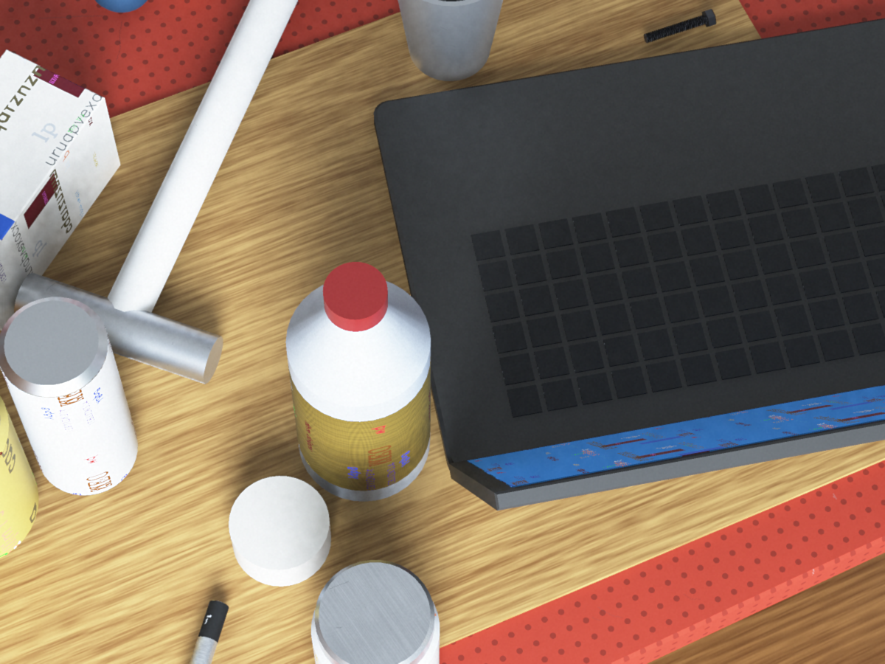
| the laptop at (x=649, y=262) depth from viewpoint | 125.0 centimeters. |
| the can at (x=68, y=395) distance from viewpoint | 108.6 centimeters. |
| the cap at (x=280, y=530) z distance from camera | 116.7 centimeters. |
